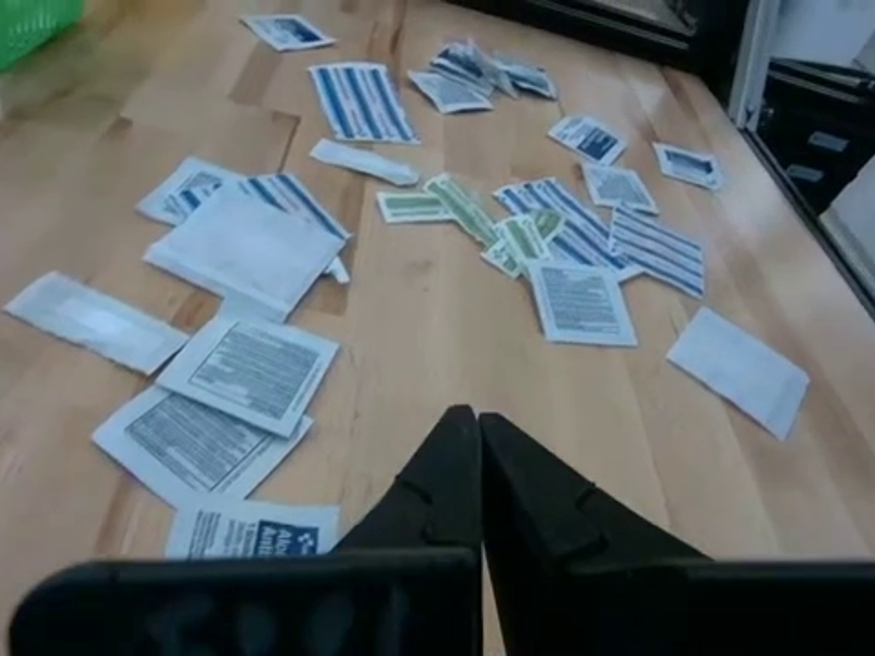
nearer of the striped packet near (365,115) and the plain white packet near (62,307) = plain white packet
approx. length of the plain white packet near (62,307) (m) = 0.060
